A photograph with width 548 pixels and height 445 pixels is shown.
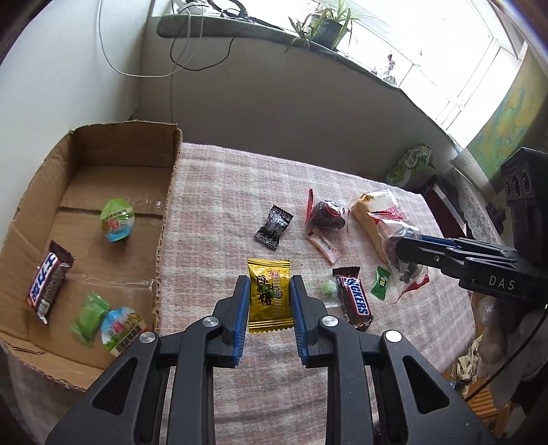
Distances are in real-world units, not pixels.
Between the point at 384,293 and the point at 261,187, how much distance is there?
224 mm

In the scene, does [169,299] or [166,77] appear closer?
[169,299]

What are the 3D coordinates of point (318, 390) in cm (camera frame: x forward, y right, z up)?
(15.5, 4.7, -15.7)

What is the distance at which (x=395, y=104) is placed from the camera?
1.985 ft

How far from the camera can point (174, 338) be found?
0.234ft

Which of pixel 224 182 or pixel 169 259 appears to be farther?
pixel 224 182

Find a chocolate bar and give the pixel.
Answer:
(47, 286)

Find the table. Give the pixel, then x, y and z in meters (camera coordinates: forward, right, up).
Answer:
(212, 192), at (0.248, -0.070, 0.043)

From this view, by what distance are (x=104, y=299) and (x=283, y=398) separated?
0.18 m

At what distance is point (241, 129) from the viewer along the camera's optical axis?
0.65 metres

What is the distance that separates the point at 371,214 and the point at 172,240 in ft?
0.87

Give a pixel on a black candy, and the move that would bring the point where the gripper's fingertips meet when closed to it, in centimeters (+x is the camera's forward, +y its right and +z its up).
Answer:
(273,228), offset (10.8, 0.4, 3.4)

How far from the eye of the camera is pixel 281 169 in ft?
1.04

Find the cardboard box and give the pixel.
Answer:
(164,205)

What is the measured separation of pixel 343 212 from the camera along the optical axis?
26.0 cm

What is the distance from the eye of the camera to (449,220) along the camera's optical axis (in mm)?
718

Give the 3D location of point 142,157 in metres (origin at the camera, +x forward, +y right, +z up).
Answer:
(0.222, -0.161, 0.090)

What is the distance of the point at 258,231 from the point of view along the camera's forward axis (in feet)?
0.78

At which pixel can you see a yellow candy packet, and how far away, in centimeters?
(269,295), 11.7 centimeters

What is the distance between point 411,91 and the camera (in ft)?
2.18

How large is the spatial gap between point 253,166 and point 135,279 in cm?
22.0
